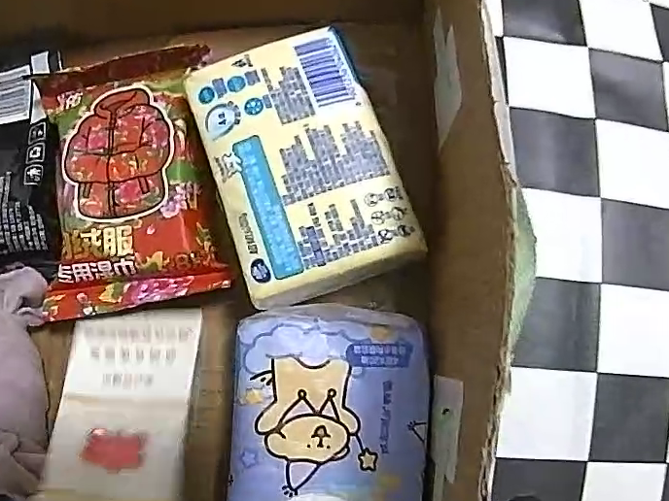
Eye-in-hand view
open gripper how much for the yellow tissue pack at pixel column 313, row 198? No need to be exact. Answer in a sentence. The span of the yellow tissue pack at pixel column 313, row 198 from edge to edge is 0.06 meters.
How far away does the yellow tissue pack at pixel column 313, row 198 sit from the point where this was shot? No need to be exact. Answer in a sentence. The depth at the yellow tissue pack at pixel column 313, row 198 is 0.20 meters.
